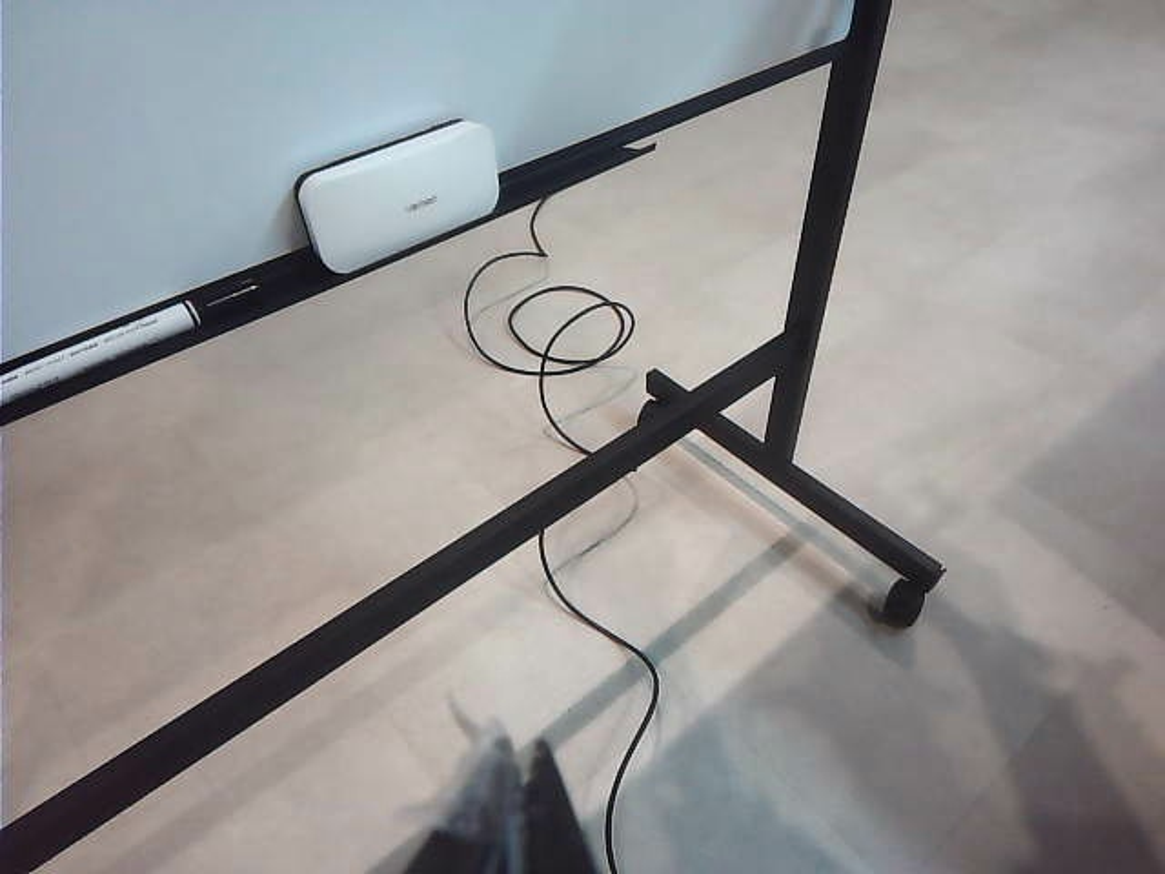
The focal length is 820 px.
Operator: What is the length of the small white box at its widest or tallest, whichever is longer?
Robot: 0.129 metres end to end.
Operator: how far away is the castor wheel at (903,601) from the small white box at (394,195)
Robot: Approximately 0.847 metres.
